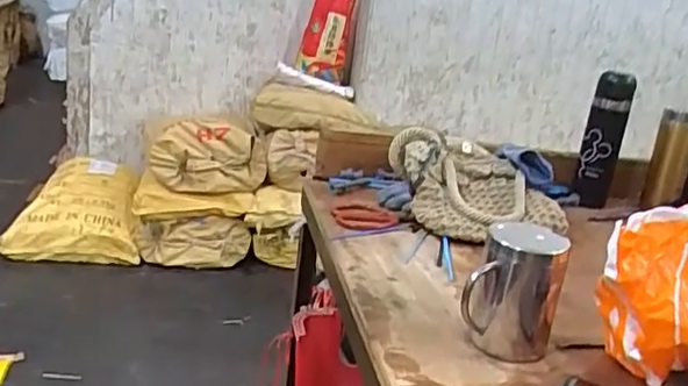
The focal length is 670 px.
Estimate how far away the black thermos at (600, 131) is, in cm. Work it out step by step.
Edge pixels: (619, 72), (584, 206)
True size across the view ~ 23.9 cm
Apparent size = sqrt((619 - 584)**2 + (206 - 72)**2) = 138 px
Distance from the camera = focal length * true size / apparent size = 670 * 23.9 / 138 = 116.0 cm
